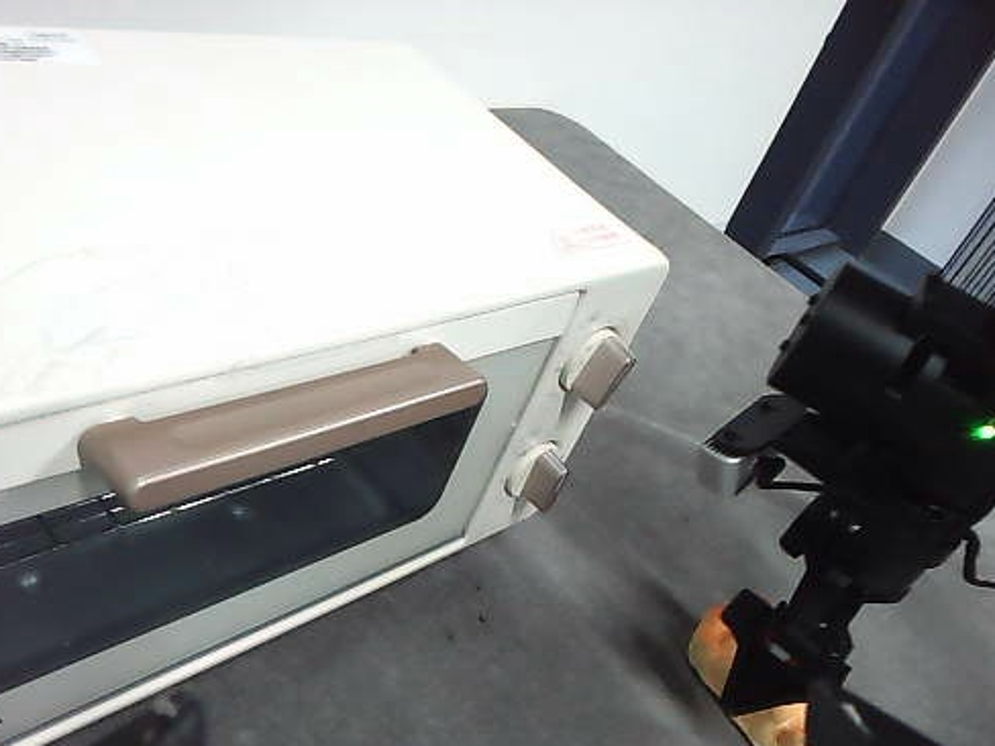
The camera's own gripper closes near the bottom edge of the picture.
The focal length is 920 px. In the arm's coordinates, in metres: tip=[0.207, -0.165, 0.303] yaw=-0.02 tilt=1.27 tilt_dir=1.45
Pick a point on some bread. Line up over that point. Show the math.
Bread: pixel (777, 736)
Going straight down, the gripper lands: below the image
Error right in the image ≈ 0.228 m
Error up in the image ≈ 0.227 m
Image right, in the arm's axes = (cos(yaw), sin(yaw)) = (cos(-0.02), sin(-0.02)) = (1.000, -0.020)
Image up, in the arm's axes = (-sin(yaw), cos(yaw)) = (0.020, 1.000)
Move = error right * image right + error up * image up = 0.228 * (1.000, -0.020) + 0.227 * (0.020, 1.000) = (0.233, 0.222) m
Goal = tip + move = (0.207, -0.165) + (0.233, 0.222) = (0.440, 0.057) m
Length of the move = sqrt(0.233^2 + 0.222^2) = 0.322 m
Lined up to begin with (within 0.02 m)? 0.322 >= 0.02, so no
